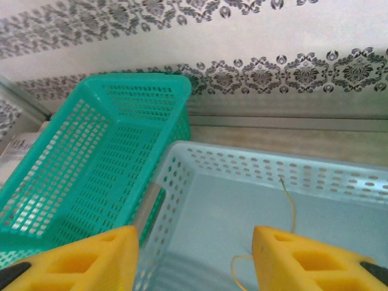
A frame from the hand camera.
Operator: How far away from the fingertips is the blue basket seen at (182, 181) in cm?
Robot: 26.1
